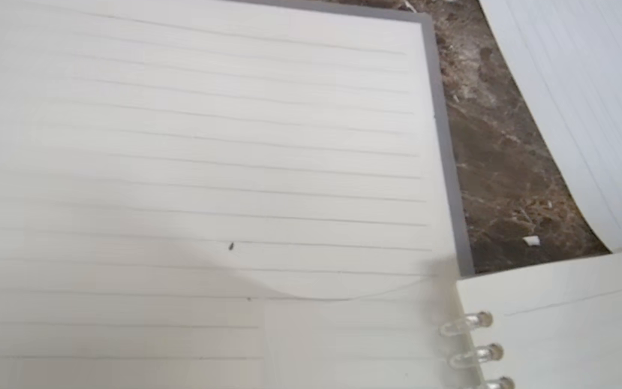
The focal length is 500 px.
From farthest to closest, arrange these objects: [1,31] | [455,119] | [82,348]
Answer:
1. [455,119]
2. [1,31]
3. [82,348]

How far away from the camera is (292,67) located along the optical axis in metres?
0.20

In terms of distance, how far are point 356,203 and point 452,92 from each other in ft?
0.24

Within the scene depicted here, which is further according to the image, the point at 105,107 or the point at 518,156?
the point at 518,156

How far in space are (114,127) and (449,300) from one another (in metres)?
0.13

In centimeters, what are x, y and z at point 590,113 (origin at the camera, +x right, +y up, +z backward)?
(12.4, 3.4, -24.3)

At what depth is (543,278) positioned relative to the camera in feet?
0.63

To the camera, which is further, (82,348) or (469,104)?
(469,104)

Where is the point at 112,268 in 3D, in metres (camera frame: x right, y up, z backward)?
(-0.062, -0.022, -0.151)

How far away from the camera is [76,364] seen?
138mm

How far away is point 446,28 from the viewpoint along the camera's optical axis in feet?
0.78

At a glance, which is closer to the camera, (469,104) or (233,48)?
(233,48)

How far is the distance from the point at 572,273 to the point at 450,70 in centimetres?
9.2

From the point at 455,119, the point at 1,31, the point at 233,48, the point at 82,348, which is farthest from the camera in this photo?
the point at 455,119

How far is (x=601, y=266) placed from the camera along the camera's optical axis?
20.3cm

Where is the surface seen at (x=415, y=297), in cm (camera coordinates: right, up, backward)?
(3.5, -3.4, -17.8)

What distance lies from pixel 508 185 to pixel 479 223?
0.90 inches

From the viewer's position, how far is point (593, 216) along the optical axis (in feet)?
0.72

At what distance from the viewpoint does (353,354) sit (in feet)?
0.54

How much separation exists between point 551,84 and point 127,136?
0.19 m

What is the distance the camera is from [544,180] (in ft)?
0.72

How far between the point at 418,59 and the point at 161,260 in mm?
130

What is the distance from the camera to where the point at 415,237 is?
7.38 inches
